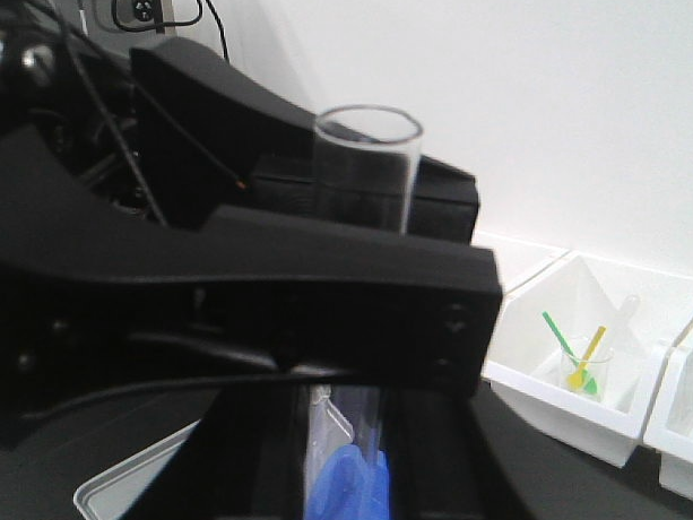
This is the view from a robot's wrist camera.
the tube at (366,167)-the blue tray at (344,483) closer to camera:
the tube
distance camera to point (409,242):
3.1 in
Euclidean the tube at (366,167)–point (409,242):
0.6 in
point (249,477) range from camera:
3.0 in
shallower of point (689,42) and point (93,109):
point (93,109)
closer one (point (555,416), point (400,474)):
point (400,474)
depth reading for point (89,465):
21.5 in
